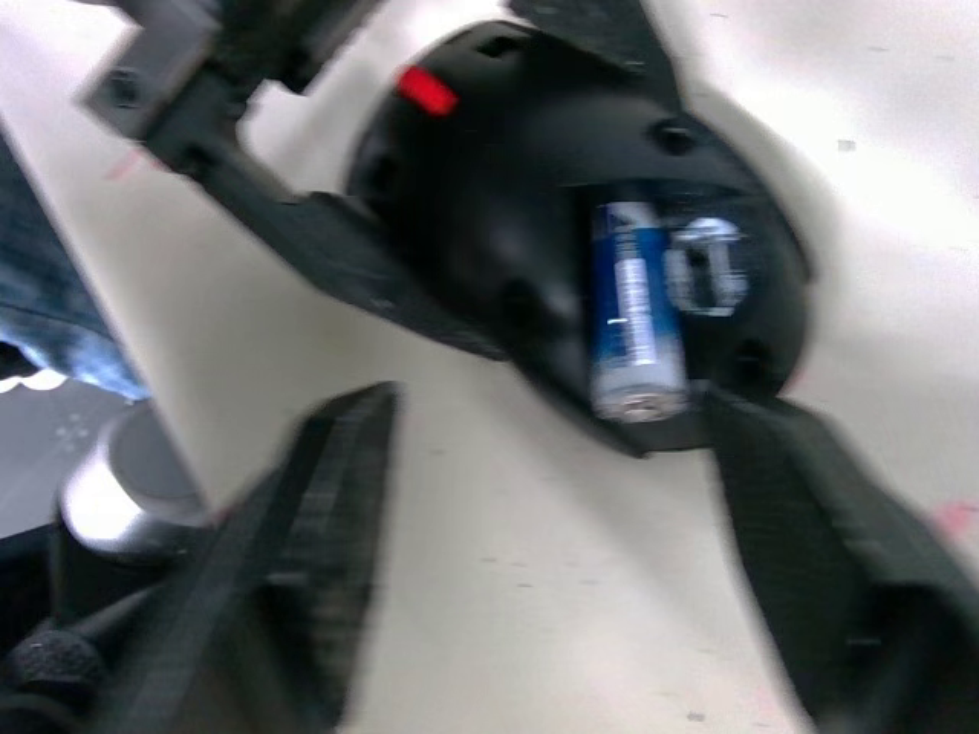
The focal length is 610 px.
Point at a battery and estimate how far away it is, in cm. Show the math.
Pixel: (629, 314)
Endpoints: (639, 202), (639, 422)
Apparent size = 422 - 202 = 220 px
Real size: about 4.1 cm
Depth = focal length * real size / apparent size = 610 * 4.1 / 220 = 11.4 cm
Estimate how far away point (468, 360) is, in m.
0.137
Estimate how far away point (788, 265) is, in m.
0.109
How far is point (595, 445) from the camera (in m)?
0.129
